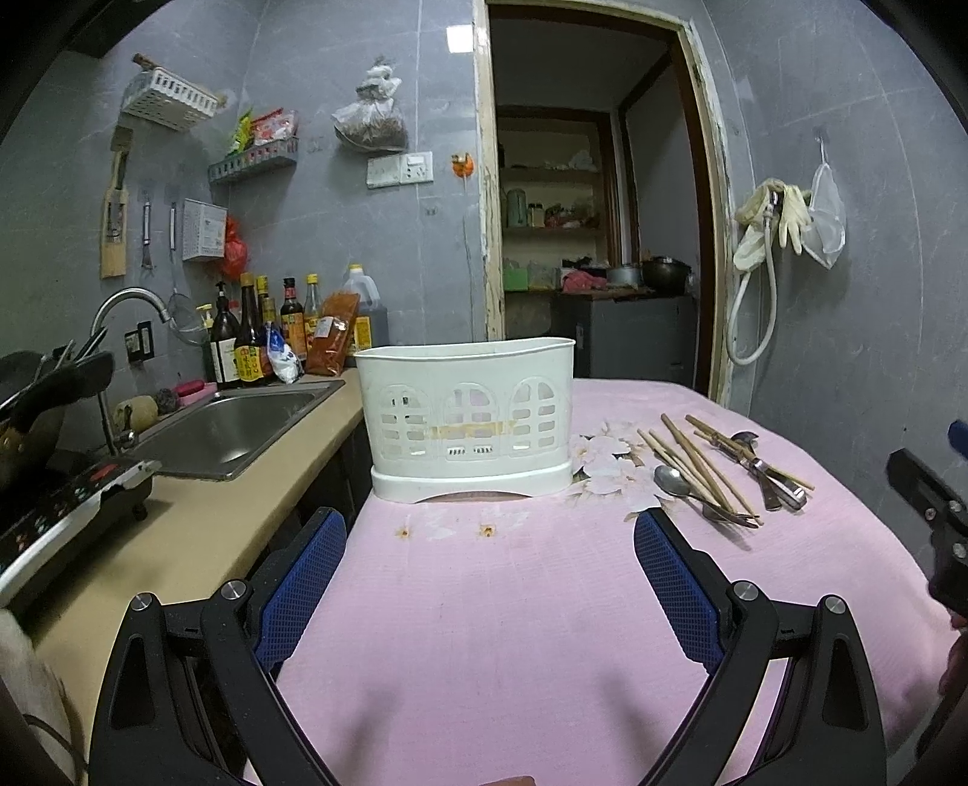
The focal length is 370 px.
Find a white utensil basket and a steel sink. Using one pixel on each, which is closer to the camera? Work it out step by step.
White utensil basket: pixel (466, 418), depth ≈ 29.1 cm
Steel sink: pixel (230, 424), depth ≈ 68.6 cm
Depths: 29.1 < 68.6
Answer: white utensil basket
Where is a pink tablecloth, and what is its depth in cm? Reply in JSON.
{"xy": [515, 605], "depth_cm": 19.6}
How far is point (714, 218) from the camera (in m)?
0.88
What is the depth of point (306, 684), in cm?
13.2
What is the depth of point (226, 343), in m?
0.70
